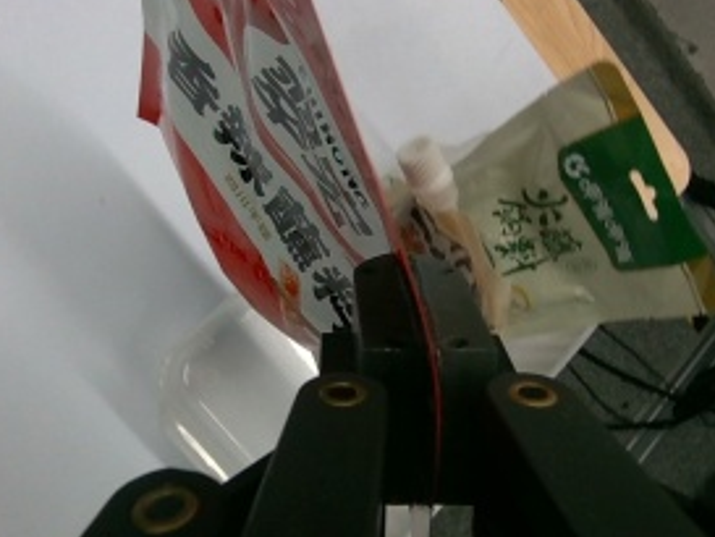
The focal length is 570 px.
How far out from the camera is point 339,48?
0.395m

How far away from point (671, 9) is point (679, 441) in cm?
101.4

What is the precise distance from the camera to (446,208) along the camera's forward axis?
0.233 m

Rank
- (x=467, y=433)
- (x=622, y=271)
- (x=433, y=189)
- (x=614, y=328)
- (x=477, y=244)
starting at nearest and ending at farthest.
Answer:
(x=467, y=433) → (x=433, y=189) → (x=477, y=244) → (x=622, y=271) → (x=614, y=328)

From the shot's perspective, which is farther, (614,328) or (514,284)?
(614,328)

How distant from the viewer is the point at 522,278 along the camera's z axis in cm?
33.7

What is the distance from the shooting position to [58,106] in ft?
1.087

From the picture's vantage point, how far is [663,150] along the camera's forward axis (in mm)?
505

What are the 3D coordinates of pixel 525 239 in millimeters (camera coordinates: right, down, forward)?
(97, -17, 329)

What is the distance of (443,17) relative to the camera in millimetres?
425

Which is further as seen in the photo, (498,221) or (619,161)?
(498,221)

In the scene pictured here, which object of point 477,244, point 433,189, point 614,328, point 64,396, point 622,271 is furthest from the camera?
point 614,328

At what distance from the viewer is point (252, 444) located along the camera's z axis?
34.4cm

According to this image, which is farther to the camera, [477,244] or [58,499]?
[58,499]

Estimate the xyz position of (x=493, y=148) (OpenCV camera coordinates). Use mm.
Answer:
(75, -67, 314)

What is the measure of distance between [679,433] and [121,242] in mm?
1324

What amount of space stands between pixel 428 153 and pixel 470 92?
9.05 inches

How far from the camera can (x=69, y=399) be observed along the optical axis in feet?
1.035

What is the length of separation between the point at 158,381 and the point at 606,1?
1.376 m

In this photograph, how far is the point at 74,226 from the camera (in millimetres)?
326

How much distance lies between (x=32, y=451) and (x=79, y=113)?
0.194 m

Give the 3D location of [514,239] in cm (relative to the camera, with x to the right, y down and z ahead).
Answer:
(9.1, -1.7, 33.1)

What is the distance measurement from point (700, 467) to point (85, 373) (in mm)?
1386
